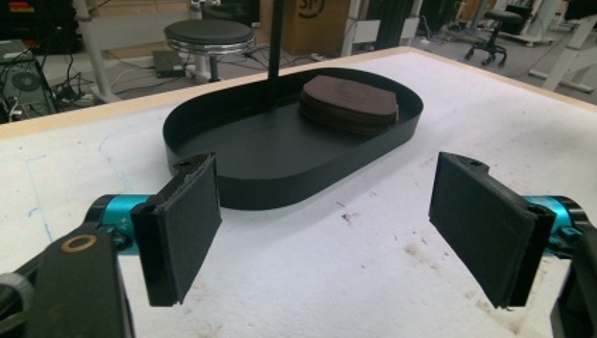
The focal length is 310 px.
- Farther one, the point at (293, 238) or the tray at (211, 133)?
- The tray at (211, 133) is deeper.
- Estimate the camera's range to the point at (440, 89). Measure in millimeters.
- 477 millimeters, roughly.
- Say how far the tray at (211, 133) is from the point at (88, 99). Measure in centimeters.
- Around 167 centimeters, point to point.
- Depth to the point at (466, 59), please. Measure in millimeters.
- The camera is 2970 millimeters from the point at (466, 59).
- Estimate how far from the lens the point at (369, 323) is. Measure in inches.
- 7 inches or so.
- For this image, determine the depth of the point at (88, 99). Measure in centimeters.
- The camera is 159 centimeters from the point at (88, 99).
